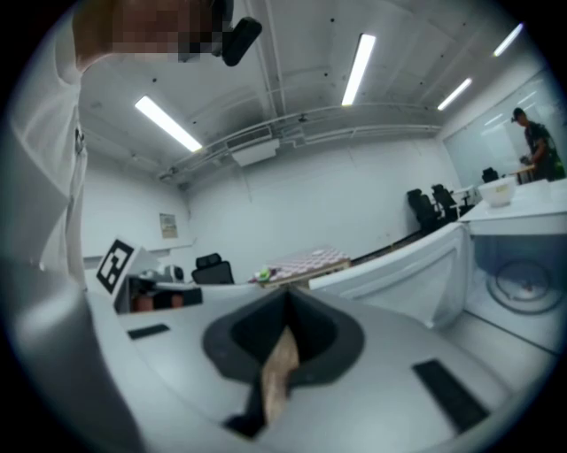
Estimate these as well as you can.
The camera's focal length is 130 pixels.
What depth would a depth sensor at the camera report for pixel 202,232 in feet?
10.5 feet
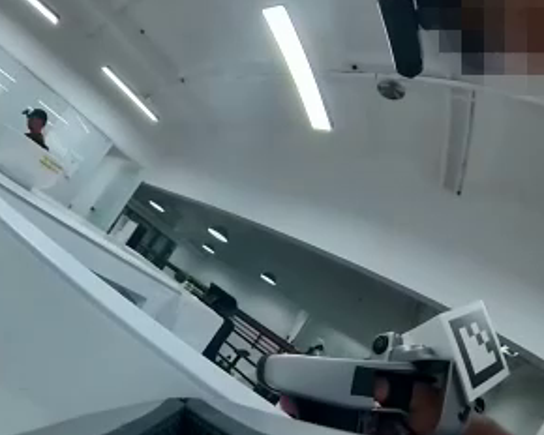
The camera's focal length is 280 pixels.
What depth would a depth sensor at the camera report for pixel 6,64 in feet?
10.0 feet
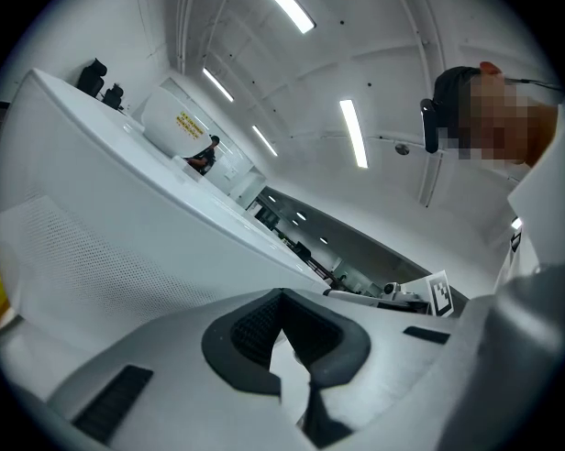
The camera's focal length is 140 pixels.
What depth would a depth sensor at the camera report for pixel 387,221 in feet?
9.2 feet
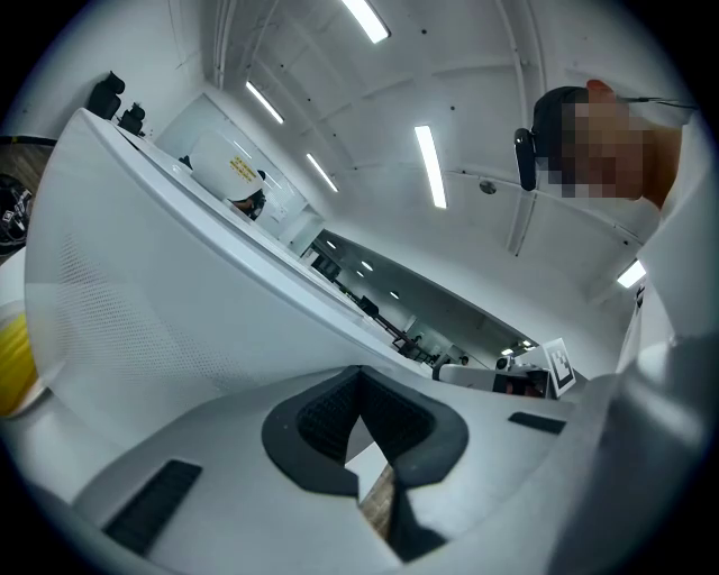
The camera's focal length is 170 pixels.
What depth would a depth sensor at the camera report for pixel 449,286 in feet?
10.5 feet
